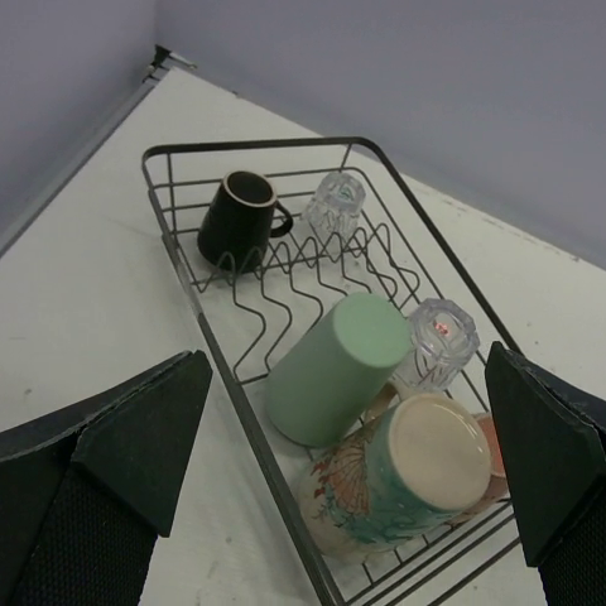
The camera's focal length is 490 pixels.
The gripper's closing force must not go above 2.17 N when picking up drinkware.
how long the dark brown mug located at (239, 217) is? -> 3.6 inches
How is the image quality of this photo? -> The photo is somewhat soft and grainy, but the objects can be made out.
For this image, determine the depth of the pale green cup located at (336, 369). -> 13.0 inches
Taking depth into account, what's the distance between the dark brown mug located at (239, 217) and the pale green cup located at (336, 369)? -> 7.0 inches
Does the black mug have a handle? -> Yes, the black mug has a handle.
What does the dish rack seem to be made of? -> Dark metal wire
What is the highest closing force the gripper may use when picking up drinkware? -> The closing force may be at most 2.17 N.
